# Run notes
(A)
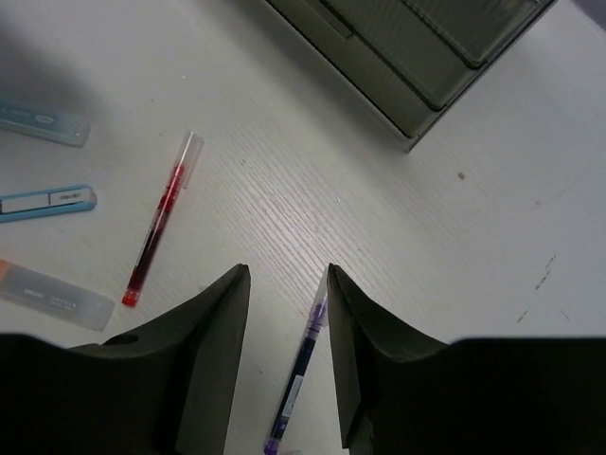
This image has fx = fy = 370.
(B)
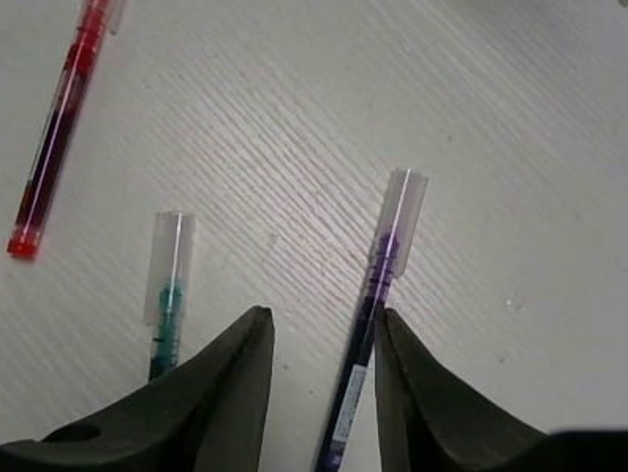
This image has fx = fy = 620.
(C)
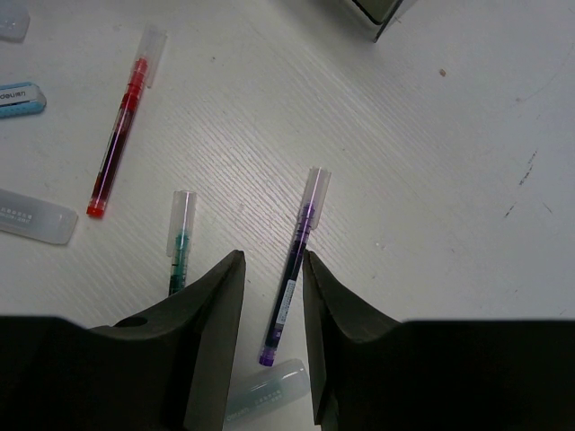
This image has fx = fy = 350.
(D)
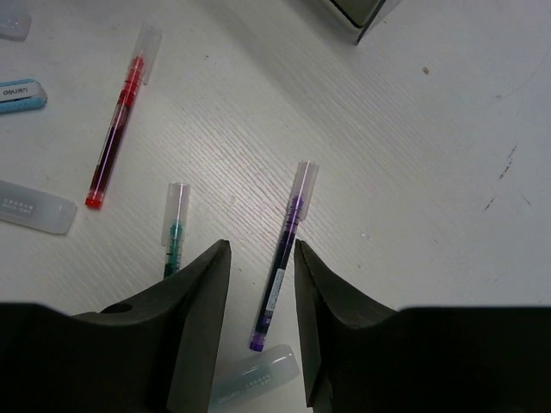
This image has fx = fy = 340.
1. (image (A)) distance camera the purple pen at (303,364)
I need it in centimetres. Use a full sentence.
Seen from the camera, the purple pen at (303,364) lies at a depth of 27.4 cm.
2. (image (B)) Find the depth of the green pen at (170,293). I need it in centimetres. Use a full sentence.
From the lens, the green pen at (170,293) is about 23.9 cm away.
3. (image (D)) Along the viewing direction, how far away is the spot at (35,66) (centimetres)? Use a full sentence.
The camera is separated from the spot at (35,66) by 23.6 cm.
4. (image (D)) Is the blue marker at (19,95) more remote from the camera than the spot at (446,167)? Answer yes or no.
No.
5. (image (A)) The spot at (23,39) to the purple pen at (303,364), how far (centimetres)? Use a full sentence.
The distance of the spot at (23,39) from the purple pen at (303,364) is about 34.7 cm.
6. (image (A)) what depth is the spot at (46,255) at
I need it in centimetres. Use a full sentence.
The estimated depth of the spot at (46,255) from the camera is 27.4 cm.
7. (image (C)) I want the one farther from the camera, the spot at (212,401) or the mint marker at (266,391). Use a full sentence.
Seen from the camera, of the spot at (212,401) and the mint marker at (266,391) the further one is the mint marker at (266,391).
